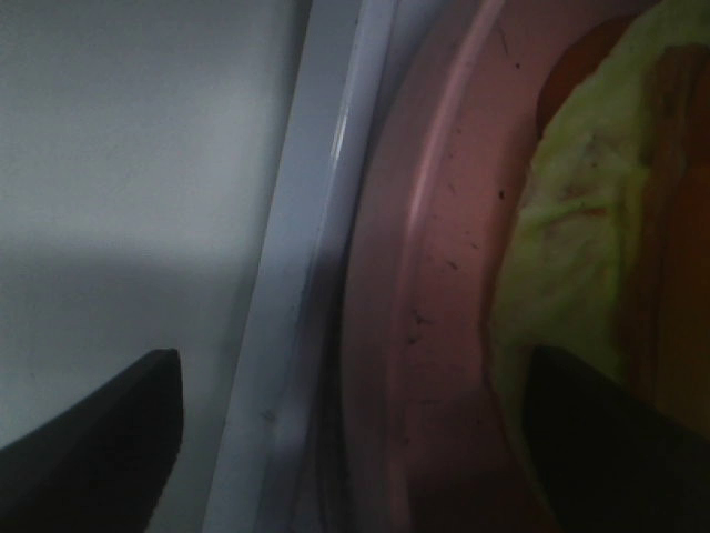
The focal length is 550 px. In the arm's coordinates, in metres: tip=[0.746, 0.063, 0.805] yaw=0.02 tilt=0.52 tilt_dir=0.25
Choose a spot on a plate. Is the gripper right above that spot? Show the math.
Plate: pixel (428, 289)
Going straight down, the gripper lands at: (353, 388)
Gap right in the image: about 0.011 m
Gap up in the image: about 0.024 m
Image right, in the arm's axes = (cos(yaw), sin(yaw)) = (cos(0.02), sin(0.02)) = (1.000, 0.020)
Image up, in the arm's axes = (-sin(yaw), cos(yaw)) = (-0.020, 1.000)
Move = gap right * image right + gap up * image up = 0.011 * (1.000, 0.020) + 0.024 * (-0.020, 1.000) = (0.011, 0.024) m
Target = tip + move = (0.746, 0.063) + (0.011, 0.024) = (0.757, 0.087) m
Distance to move = sqrt(0.011^2 + 0.024^2) = 0.026 m
Lined up (within 0.02 m)? 0.026 >= 0.02, so no
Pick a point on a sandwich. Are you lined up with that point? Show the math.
Sandwich: pixel (582, 223)
Going straight down, the gripper lands at: (353, 388)
Gap right in the image: about 0.043 m
Gap up in the image: about 0.036 m
Image right, in the arm's axes = (cos(yaw), sin(yaw)) = (cos(0.02), sin(0.02)) = (1.000, 0.020)
Image up, in the arm's axes = (-sin(yaw), cos(yaw)) = (-0.020, 1.000)
Move = gap right * image right + gap up * image up = 0.043 * (1.000, 0.020) + 0.036 * (-0.020, 1.000) = (0.042, 0.037) m
Target = tip + move = (0.746, 0.063) + (0.042, 0.037) = (0.788, 0.100) m
Distance to move = sqrt(0.042^2 + 0.037^2) = 0.056 m
Lined up (within 0.02 m)? 0.056 >= 0.02, so no
